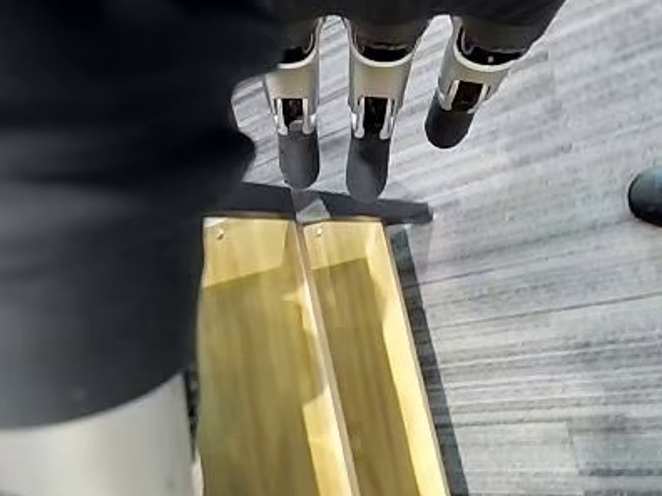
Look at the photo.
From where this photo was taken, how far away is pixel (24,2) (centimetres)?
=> ~3.6 cm
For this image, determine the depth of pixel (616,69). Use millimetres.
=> ~532 mm
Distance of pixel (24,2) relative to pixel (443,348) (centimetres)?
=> ~65.7 cm
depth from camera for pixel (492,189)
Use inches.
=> ~24.0 in
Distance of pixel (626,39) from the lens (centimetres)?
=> ~52.4 cm
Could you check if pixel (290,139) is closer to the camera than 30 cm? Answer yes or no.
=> Yes
